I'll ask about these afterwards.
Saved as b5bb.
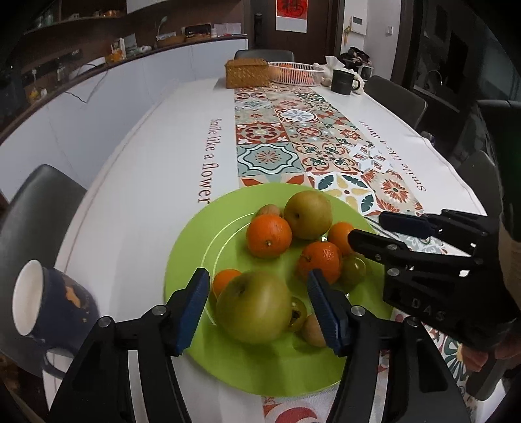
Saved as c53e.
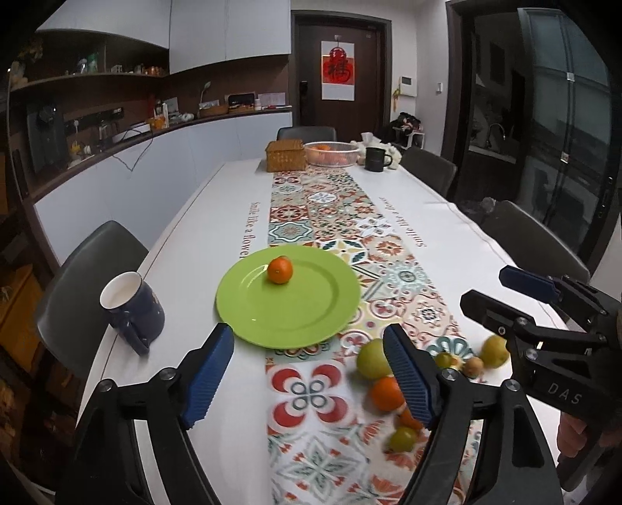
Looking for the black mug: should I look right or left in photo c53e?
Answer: left
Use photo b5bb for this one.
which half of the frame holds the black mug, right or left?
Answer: right
